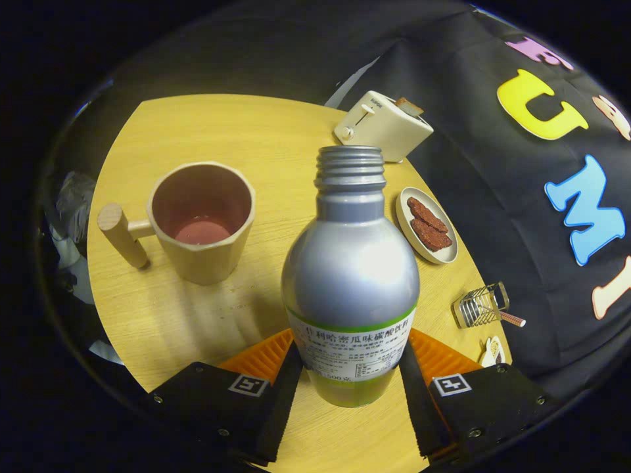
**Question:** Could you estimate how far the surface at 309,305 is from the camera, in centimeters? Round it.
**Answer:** Its depth is about 8 cm.

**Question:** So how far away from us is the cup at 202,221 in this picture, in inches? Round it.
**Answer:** Estimated at 10 in.

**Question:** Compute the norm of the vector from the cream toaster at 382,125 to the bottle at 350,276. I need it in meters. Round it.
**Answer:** Approximately 0.45 m.

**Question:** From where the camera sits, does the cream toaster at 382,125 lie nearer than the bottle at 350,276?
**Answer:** No

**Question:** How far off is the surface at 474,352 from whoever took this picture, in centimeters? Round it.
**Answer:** It's roughly 30 cm from the lens.

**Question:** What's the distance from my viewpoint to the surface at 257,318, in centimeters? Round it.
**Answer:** Somewhere near 23 cm.

